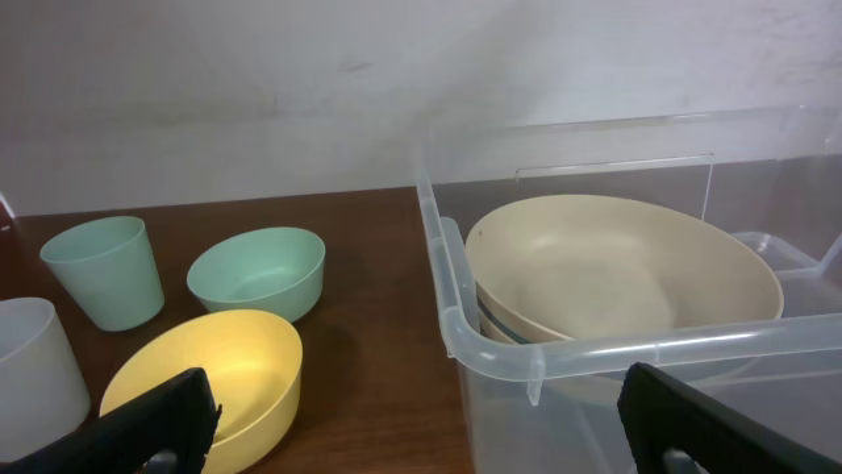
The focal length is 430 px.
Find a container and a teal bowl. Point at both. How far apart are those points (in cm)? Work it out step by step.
Container: pixel (741, 169), depth ≈ 40.9 cm
Teal bowl: pixel (258, 271), depth ≈ 42.6 cm
Gap in the image plane ≈ 48.3 cm
Depth gap = 42.6 - 40.9 = 1.7 cm
Distance = √(gap in the image plane² + depth gap²) = √(48.3² + 1.7²) = 48.3 cm
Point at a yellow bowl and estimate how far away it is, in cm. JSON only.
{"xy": [241, 342], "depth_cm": 31.7}
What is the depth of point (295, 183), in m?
0.614
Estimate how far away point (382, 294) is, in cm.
40.5
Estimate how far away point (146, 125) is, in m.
0.566
